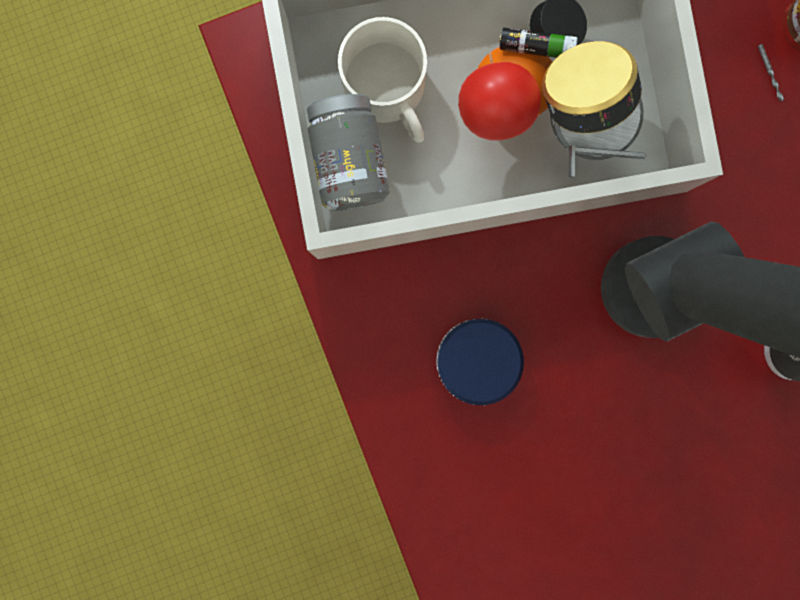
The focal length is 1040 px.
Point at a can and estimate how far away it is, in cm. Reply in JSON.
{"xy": [592, 87], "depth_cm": 91.6}
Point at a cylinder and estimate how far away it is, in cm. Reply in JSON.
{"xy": [560, 19], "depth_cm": 99.0}
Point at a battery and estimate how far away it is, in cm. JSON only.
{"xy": [535, 42], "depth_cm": 96.5}
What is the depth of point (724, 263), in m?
0.788
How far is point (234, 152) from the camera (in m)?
1.965
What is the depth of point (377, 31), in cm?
101.2
